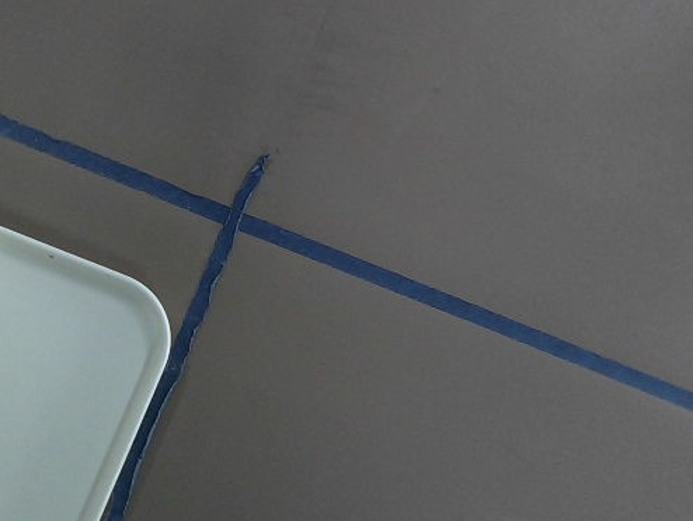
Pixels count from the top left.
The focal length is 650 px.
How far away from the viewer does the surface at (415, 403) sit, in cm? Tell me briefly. The surface at (415, 403) sits 36 cm from the camera.
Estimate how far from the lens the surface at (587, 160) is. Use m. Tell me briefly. The surface at (587, 160) has a depth from the camera of 0.38 m.
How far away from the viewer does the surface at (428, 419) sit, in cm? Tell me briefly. From where the picture was taken, the surface at (428, 419) is about 36 cm away.
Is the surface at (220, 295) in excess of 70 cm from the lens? no
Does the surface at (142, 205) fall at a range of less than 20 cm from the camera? no
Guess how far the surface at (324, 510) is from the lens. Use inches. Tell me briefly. The surface at (324, 510) has a depth from the camera of 14 in.
